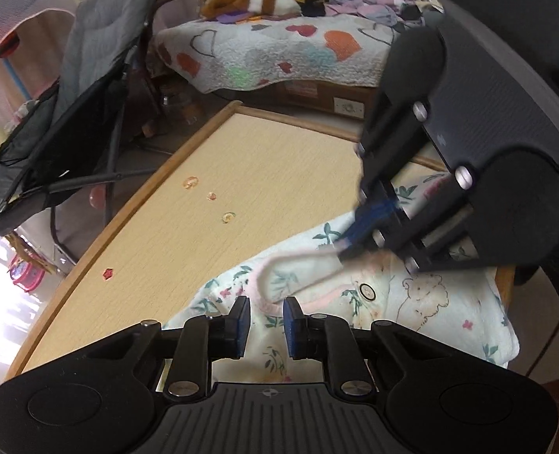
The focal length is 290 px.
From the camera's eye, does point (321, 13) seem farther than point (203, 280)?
Yes

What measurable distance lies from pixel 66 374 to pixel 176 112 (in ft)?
4.02

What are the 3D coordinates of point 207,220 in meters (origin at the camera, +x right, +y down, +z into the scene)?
(-0.073, -0.006, 0.292)

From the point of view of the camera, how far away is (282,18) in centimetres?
84.1

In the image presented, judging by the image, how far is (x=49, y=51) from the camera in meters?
1.54

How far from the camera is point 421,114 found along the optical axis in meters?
0.12

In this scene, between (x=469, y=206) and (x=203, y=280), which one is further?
(x=203, y=280)

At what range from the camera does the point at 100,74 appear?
0.70 metres

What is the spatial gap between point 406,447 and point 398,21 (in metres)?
1.03

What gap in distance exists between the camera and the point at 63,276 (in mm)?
855

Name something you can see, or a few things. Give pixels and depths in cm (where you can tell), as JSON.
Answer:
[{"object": "wooden table", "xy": [236, 181], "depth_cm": 31.8}, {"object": "black folding chair", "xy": [64, 126], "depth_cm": 49.6}, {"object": "white baby garment", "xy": [412, 306]}, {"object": "heart-print quilt", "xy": [275, 55], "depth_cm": 79.2}]

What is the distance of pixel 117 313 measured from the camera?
246 mm

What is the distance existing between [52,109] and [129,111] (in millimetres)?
407

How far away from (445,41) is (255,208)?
0.751 feet

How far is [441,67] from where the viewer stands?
10.4 cm

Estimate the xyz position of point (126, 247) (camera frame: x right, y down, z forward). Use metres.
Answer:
(-0.165, 0.022, 0.288)

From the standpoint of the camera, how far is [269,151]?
338mm
